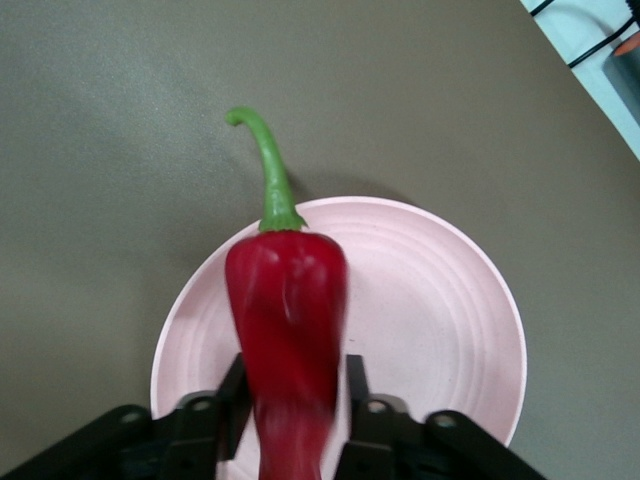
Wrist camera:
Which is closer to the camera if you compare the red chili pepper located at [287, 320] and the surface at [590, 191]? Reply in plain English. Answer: Measured from the camera, the closer of the red chili pepper located at [287, 320] and the surface at [590, 191] is the red chili pepper located at [287, 320].
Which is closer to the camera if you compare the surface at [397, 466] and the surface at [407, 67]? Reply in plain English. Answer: Measured from the camera, the closer of the surface at [397, 466] and the surface at [407, 67] is the surface at [397, 466].
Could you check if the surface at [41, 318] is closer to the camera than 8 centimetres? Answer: No
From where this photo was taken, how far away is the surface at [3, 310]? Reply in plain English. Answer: The surface at [3, 310] is at a depth of 20.0 centimetres.
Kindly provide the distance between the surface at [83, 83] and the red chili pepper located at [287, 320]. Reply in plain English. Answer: The vector from the surface at [83, 83] to the red chili pepper located at [287, 320] has a length of 16.8 centimetres.
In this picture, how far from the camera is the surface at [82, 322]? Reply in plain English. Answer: The range from the camera to the surface at [82, 322] is 20.6 centimetres.
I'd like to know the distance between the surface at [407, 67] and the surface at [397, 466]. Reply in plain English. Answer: Measured in 3D, the distance from the surface at [407, 67] to the surface at [397, 466] is 19.7 centimetres.
